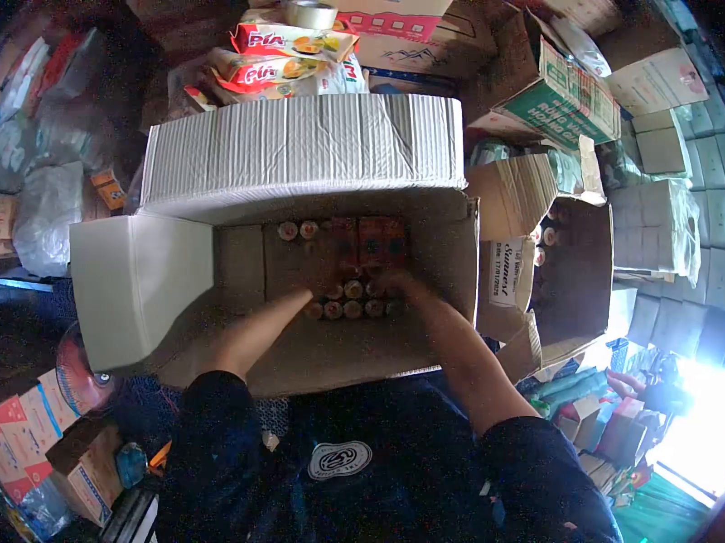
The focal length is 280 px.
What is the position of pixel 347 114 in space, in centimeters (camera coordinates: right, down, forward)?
(-1.8, -20.8, 32.7)

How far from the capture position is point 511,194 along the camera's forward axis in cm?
43.0

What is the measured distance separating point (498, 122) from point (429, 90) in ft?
0.791

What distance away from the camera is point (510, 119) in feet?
2.190

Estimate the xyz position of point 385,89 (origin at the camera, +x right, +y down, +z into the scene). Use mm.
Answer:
(76, -556, 718)

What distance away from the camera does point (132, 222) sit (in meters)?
0.295

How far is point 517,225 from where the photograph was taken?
443mm

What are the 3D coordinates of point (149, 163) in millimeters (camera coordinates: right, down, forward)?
(-311, -161, 296)

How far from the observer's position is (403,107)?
32.9 centimetres

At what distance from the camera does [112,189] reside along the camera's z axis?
981 mm

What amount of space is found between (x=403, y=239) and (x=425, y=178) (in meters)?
0.255

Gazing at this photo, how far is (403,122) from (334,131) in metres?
0.094

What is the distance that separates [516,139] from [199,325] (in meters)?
1.062

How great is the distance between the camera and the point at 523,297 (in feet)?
1.490

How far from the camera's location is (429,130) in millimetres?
342

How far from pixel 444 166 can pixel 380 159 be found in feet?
0.305

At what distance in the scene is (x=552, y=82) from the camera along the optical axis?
1.460 ft

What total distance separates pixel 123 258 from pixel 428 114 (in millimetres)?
478
